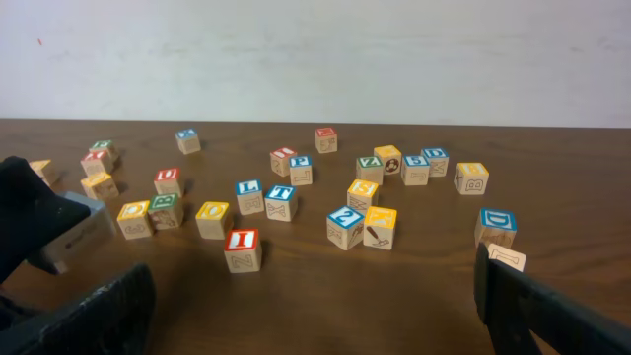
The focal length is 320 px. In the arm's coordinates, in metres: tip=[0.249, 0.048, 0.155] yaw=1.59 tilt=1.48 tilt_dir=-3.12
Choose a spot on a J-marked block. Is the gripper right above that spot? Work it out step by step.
J-marked block: at (496, 227)
Going straight down, the gripper lands: below the picture
Error right in the picture ≈ 0.172 m
Error up in the picture ≈ 0.186 m
Picture right, in the arm's axes = (cos(yaw), sin(yaw)) = (cos(1.59), sin(1.59)) = (-0.019, 1.000)
Picture up, in the arm's axes = (-sin(yaw), cos(yaw)) = (-1.000, -0.019)
Move = error right × picture right + error up × picture up = 0.172 × (-0.019, 1.000) + 0.186 × (-1.000, -0.019) = (-0.189, 0.168) m
Target = tip + move = (0.249, 0.048) + (-0.189, 0.168) = (0.060, 0.216) m
Distance to move = √((-0.189)² + 0.168²) = 0.253 m
Lined up (within 0.02 m)? 0.253 ≥ 0.02, so no
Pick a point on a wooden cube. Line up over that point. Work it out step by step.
Wooden cube: at (242, 250)
Going straight down, the gripper lands: below the picture
Error right in the picture ≈ -0.077 m
Error up in the picture ≈ 0.161 m
Picture right, in the arm's axes = (cos(yaw), sin(yaw)) = (cos(1.59), sin(1.59)) = (-0.019, 1.000)
Picture up, in the arm's axes = (-sin(yaw), cos(yaw)) = (-1.000, -0.019)
Move = error right × picture right + error up × picture up = -0.077 × (-0.019, 1.000) + 0.161 × (-1.000, -0.019) = (-0.160, -0.080) m
Target = tip + move = (0.249, 0.048) + (-0.160, -0.080) = (0.089, -0.032) m
Distance to move = √((-0.160)² + (-0.080)²) = 0.179 m
Lined up already (within 0.02 m)? 0.179 ≥ 0.02, so no
